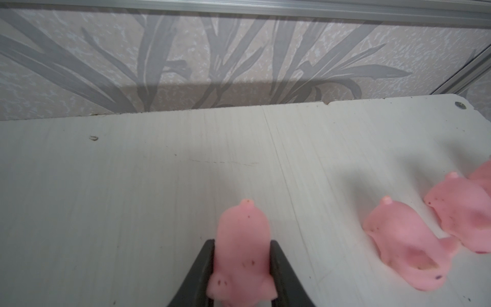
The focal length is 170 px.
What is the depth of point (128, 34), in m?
0.259
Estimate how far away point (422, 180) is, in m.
0.148
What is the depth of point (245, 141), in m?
0.147
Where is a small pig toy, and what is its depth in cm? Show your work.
Position in the image: (241, 283)
Opposite edges: (214, 256), (269, 250)
Size in pixels = √((269 − 214)² + (256 − 250)²) = 55 px
Physical size ≈ 2.6 cm
Distance = focal length × physical size ÷ size in pixels = 170 × 2.6 ÷ 55 = 8.0 cm
